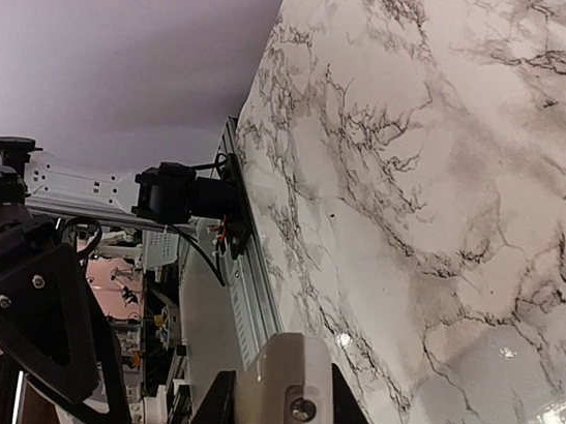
Input: Depth of the surface at 148,359 from the viewer (cm)? Return JSON.
Output: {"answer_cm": 302.6}
Input: What's the camera's distance to the surface at 438,119 (cm)? Return JSON.
Output: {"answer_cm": 19.6}
Input: camera to the surface at 88,17 distance pls
Measure in cm. Return JSON.
Output: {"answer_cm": 48.7}
Input: Quick one: depth of the surface at 440,329 (cm)? Return JSON.
Output: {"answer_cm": 17.5}
Input: Distance of the surface at 309,405 relative to the surface at 148,359 (cm)? Return JSON.
Output: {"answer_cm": 349.9}
